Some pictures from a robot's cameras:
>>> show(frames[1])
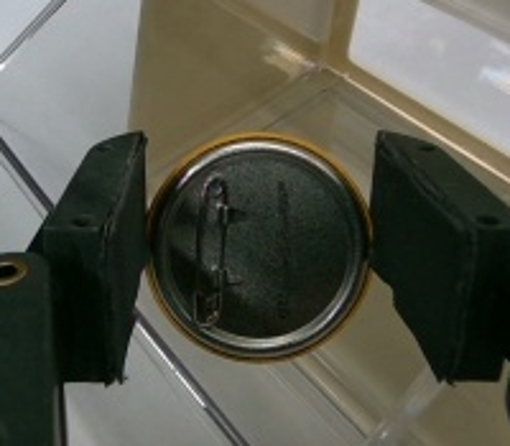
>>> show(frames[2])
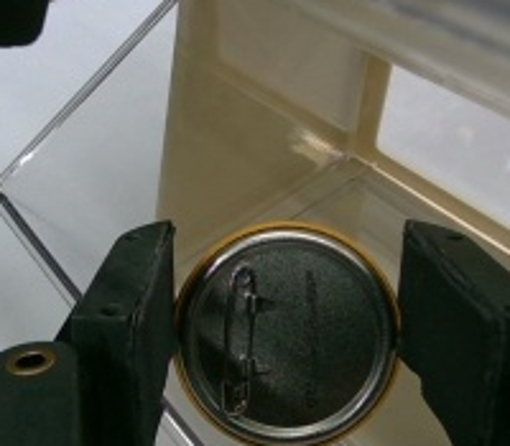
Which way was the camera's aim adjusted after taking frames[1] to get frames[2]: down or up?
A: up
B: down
A: up
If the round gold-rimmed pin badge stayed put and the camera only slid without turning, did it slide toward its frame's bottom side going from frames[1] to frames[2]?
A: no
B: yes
A: no
